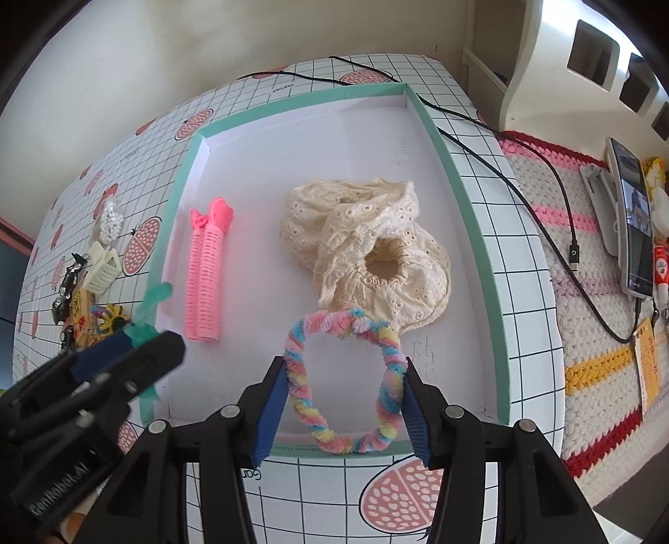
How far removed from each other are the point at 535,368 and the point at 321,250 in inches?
6.03

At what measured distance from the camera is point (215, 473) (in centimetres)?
4.7

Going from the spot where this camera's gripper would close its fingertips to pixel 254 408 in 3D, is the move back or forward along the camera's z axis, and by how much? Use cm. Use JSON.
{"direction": "back", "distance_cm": 5.3}

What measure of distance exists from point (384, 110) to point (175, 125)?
1.128ft

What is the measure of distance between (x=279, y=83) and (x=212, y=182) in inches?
8.32

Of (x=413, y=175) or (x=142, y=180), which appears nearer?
(x=413, y=175)

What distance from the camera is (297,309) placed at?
0.154 meters

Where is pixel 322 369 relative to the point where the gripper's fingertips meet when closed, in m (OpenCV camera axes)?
(-0.011, 0.009, 0.011)

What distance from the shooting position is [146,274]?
7.53 inches

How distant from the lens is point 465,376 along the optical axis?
12.7cm

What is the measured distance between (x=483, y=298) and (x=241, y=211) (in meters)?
0.182

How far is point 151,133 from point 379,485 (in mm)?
589

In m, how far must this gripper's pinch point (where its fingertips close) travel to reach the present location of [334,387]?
0.020

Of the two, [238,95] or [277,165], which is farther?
[238,95]

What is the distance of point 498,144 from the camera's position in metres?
0.184

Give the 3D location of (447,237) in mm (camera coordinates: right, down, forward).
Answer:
(71, -35, 155)

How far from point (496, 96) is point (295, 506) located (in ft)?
1.366

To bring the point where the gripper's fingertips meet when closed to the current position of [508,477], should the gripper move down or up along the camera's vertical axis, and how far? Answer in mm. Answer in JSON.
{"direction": "down", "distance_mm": 20}

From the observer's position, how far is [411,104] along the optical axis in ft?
0.616

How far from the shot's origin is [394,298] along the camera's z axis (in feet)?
0.388

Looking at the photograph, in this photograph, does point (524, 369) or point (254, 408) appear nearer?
point (254, 408)

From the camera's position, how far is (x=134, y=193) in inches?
9.70

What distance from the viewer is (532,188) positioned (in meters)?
0.170

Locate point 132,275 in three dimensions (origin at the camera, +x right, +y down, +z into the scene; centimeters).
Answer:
(-20.9, -1.5, 19.5)

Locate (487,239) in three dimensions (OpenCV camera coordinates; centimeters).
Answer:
(10.4, -3.5, 15.6)

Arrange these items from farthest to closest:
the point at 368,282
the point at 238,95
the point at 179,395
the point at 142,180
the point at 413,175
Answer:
the point at 238,95, the point at 142,180, the point at 413,175, the point at 179,395, the point at 368,282

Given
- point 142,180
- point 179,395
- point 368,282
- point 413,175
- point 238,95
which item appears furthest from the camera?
point 238,95
